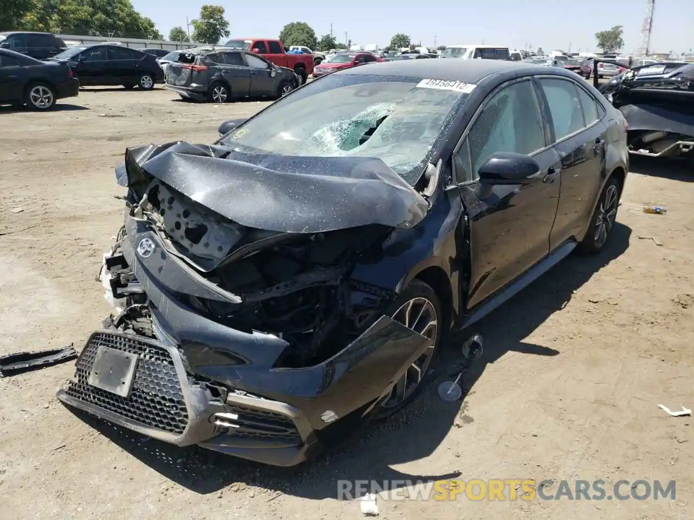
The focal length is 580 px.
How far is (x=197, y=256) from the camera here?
104 inches

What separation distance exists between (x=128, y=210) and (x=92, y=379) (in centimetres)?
94

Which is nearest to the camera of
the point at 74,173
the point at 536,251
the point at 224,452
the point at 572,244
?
the point at 224,452

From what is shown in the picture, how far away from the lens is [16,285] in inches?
175

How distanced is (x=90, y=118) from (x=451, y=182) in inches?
485

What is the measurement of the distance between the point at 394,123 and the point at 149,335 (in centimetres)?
191

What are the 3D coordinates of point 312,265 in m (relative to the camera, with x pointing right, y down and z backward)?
(-0.16, 0.02, -2.63)

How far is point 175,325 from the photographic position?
2.54 meters

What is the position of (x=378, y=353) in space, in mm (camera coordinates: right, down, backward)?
(140, 414, -2564)

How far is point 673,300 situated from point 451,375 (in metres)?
2.35

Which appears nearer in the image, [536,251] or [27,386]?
[27,386]

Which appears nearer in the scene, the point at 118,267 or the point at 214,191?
the point at 214,191

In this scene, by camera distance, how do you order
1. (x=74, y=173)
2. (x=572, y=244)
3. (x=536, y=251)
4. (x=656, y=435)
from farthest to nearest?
(x=74, y=173), (x=572, y=244), (x=536, y=251), (x=656, y=435)

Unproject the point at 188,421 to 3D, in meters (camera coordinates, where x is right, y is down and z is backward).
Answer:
(-0.66, 0.68, -2.43)

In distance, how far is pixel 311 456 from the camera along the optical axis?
8.38ft

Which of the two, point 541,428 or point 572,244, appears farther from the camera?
point 572,244

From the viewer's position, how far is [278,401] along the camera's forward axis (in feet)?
7.76

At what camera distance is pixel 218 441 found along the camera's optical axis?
2.49 m

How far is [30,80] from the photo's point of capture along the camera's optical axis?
548 inches

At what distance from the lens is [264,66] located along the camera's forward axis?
18.9 m

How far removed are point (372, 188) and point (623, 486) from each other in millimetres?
1813

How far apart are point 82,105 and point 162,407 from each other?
15.5 m

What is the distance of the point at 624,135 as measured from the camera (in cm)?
568
